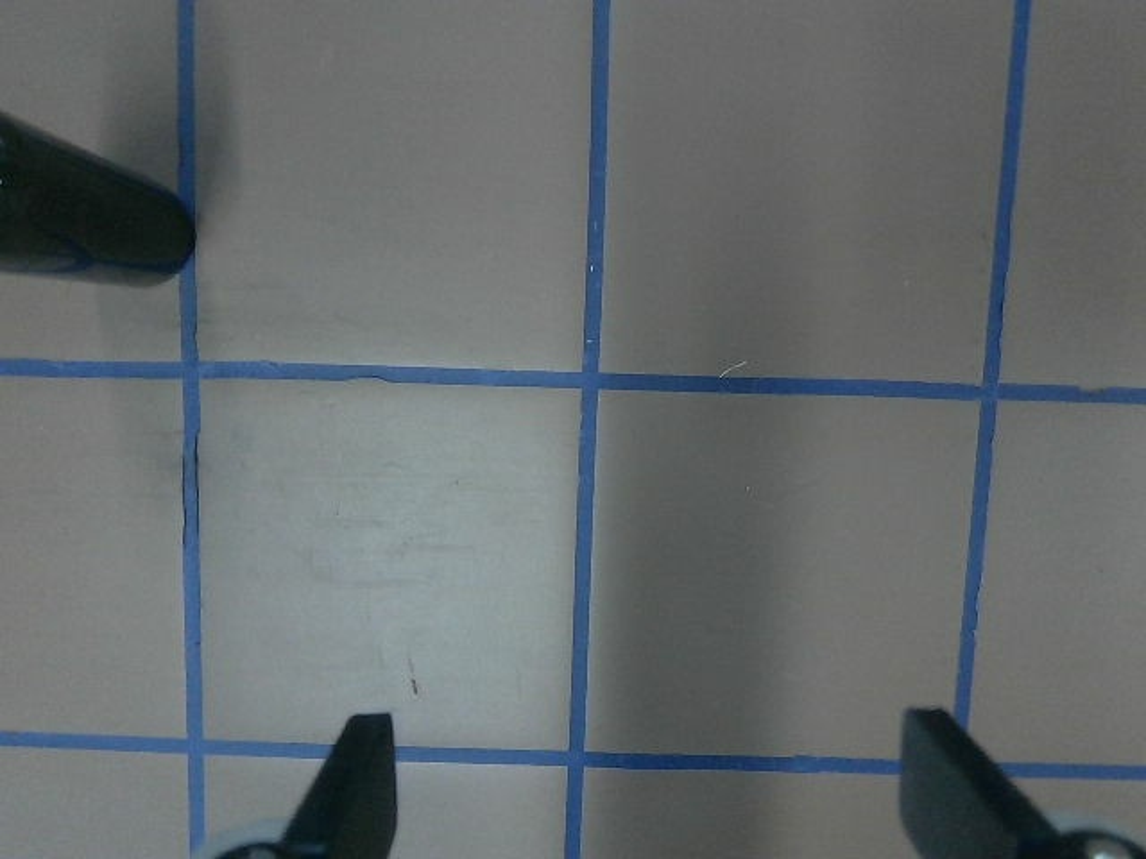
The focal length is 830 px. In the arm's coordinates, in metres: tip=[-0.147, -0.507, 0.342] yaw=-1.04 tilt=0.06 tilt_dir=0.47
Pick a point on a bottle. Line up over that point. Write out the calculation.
Bottle: at (81, 219)
Going straight down, the gripper lands at: (601, 498)
Gap right in the picture ≈ -0.241 m
Gap up in the picture ≈ 0.151 m
Picture right, in the arm's axes = (cos(yaw), sin(yaw)) = (cos(-1.04), sin(-1.04)) = (0.506, -0.862)
Picture up, in the arm's axes = (-sin(yaw), cos(yaw)) = (0.862, 0.506)
Move = gap right · picture right + gap up · picture up = -0.241 · (0.506, -0.862) + 0.151 · (0.862, 0.506) = (0.008, 0.284) m
New position = tip + move = (-0.147, -0.507) + (0.008, 0.284) = (-0.139, -0.223) m
Length of the move = √(0.008² + 0.284²) = 0.284 m
Lined up before the move (within 0.02 m)? 0.284 ≥ 0.02, so no
